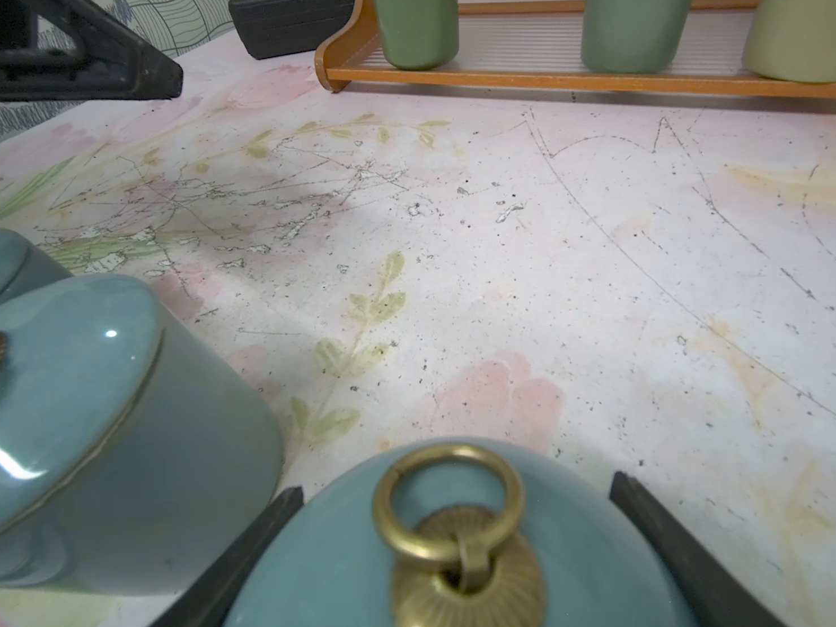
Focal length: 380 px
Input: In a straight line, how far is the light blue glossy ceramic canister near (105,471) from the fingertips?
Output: approximately 0.090 metres
